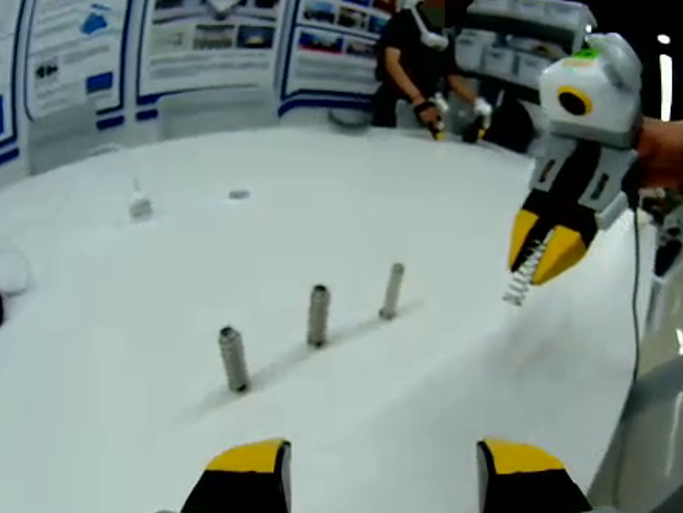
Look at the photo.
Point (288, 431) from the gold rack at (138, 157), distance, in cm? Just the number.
not in this picture

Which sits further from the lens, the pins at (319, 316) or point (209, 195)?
point (209, 195)

